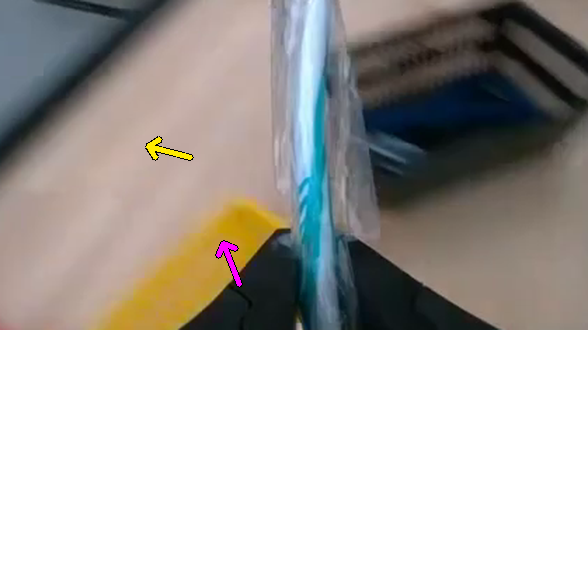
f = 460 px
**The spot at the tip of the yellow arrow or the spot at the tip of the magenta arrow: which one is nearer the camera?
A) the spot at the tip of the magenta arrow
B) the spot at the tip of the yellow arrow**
A)

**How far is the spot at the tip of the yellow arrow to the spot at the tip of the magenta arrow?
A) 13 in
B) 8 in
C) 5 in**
C)

